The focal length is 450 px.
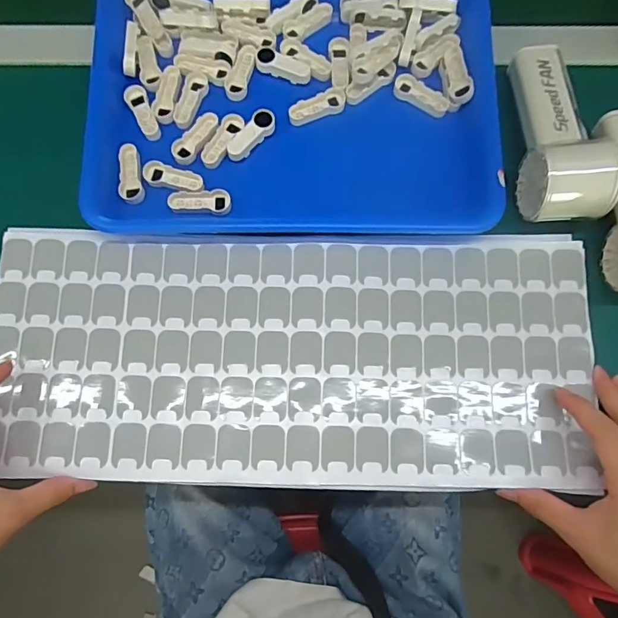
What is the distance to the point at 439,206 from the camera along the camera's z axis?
0.397 metres

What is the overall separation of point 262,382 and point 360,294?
10.6cm

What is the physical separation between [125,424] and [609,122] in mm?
457

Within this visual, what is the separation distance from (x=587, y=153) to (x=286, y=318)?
256 mm

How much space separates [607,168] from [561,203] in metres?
0.036

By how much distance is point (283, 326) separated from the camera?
1.182 feet

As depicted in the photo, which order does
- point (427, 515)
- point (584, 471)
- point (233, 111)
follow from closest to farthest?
1. point (584, 471)
2. point (233, 111)
3. point (427, 515)

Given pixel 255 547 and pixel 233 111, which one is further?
pixel 255 547

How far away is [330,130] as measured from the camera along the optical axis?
0.423 meters

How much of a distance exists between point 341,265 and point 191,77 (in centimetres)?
21.4

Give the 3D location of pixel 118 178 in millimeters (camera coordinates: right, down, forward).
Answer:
(-160, -106, 395)

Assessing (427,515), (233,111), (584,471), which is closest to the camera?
(584,471)

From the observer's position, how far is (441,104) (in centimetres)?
42.2

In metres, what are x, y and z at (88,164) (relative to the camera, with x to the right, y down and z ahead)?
(-0.178, -0.113, 0.381)

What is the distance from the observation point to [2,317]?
0.358 metres

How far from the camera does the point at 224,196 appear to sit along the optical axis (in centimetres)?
39.4

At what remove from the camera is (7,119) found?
0.516 meters

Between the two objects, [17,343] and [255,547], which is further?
[255,547]

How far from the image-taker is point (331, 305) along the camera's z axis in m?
0.365

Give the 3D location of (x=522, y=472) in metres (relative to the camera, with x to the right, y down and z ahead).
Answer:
(0.158, 0.123, 0.325)

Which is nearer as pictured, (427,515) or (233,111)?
(233,111)

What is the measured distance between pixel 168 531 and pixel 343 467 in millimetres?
258

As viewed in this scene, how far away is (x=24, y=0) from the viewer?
0.835 meters
